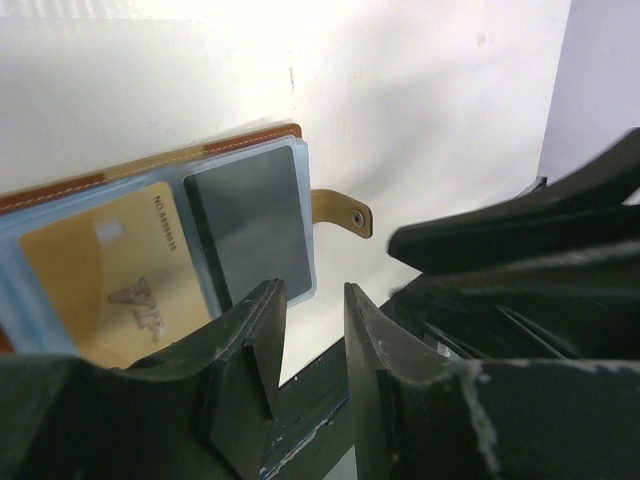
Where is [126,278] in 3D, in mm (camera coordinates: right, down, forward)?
(-79, 14, 156)

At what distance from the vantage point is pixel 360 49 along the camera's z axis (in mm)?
234

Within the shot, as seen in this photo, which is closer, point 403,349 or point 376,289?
point 403,349

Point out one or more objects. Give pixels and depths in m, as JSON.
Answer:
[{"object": "dark grey card", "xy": [255, 225], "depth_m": 0.196}, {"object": "golden-orange card", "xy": [111, 271], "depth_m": 0.151}]

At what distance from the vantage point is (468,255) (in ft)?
0.591

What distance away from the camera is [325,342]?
0.957 ft

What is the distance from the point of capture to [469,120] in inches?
14.65

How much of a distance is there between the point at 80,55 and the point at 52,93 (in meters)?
0.016

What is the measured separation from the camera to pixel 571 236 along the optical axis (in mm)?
171

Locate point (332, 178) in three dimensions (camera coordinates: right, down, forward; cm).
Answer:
(0.5, -4.1, 24.6)

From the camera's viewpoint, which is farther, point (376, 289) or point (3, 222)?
point (376, 289)

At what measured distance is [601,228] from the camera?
0.550 ft

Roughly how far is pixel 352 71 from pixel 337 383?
234 millimetres

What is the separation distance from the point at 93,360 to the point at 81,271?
39mm

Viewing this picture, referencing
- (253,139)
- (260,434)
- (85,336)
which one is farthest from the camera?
(253,139)

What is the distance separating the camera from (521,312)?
14.0 cm

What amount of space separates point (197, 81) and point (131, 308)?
99 millimetres

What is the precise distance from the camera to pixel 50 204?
0.133m
